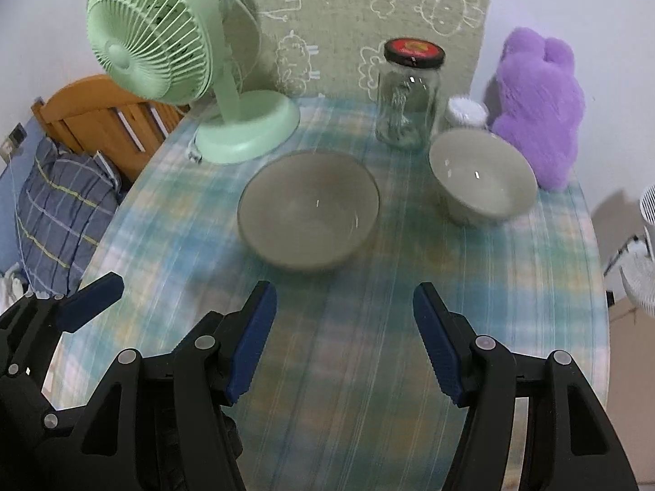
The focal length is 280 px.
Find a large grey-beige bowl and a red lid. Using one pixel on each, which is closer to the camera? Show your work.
Large grey-beige bowl: at (308, 209), depth ≈ 29.4 cm
Red lid: at (414, 49), depth ≈ 26.5 cm
Depths: 26.5 < 29.4
Closer: red lid
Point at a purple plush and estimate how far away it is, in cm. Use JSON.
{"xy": [541, 105], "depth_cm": 26.0}
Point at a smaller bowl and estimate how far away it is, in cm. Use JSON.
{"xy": [482, 178], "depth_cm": 29.6}
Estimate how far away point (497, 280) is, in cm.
26.0
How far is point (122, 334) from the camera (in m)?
0.23
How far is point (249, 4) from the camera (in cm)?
32.0
